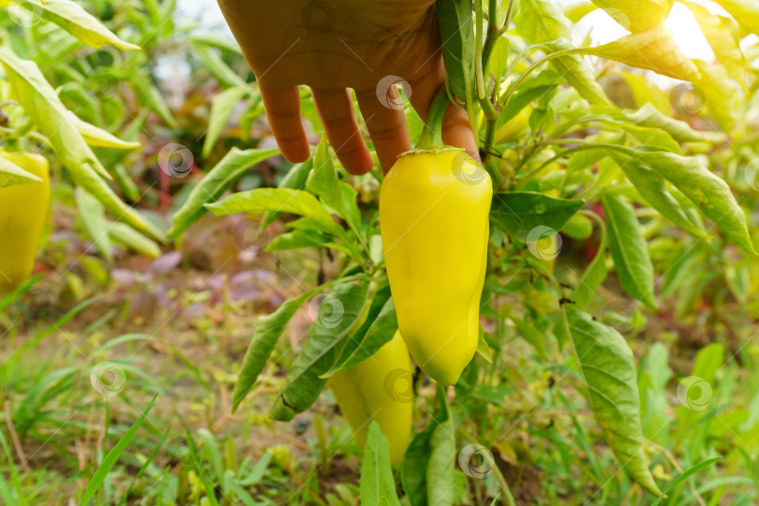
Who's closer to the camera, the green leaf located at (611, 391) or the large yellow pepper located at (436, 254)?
The large yellow pepper.
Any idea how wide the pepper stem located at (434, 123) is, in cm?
Roughly 0.9cm.
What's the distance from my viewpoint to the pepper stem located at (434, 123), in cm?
Roughly 43.6cm.
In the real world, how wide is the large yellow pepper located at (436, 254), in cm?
Roughly 5.0cm.
